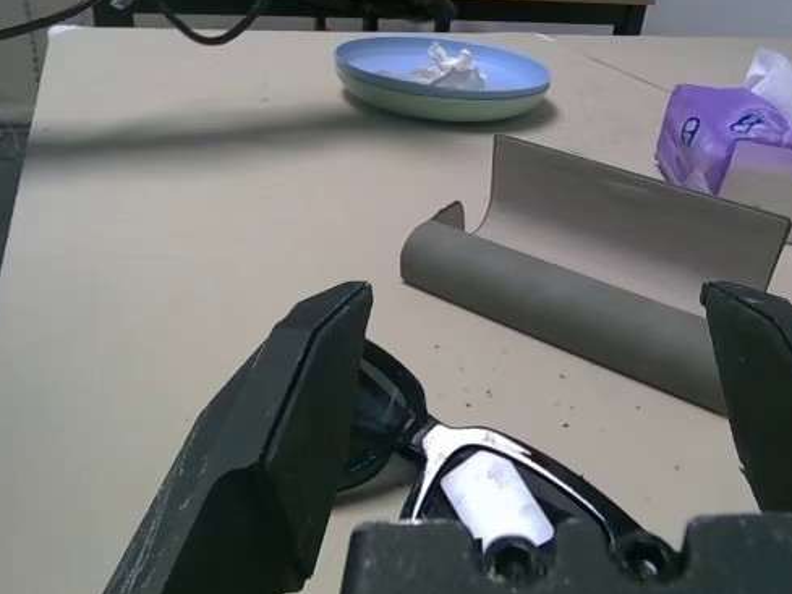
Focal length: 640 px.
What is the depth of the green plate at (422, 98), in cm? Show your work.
Physical span ≈ 14.5 cm
Edge pixels: (346, 90), (527, 110)
Apparent span = √((527 - 346)² + (110 - 90)²) = 182 px
Distance from the camera = focal length · physical span / apparent span = 640 · 14.5 / 182 = 51.0 cm
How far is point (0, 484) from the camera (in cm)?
17.1
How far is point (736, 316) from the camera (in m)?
0.111
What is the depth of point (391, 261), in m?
0.309
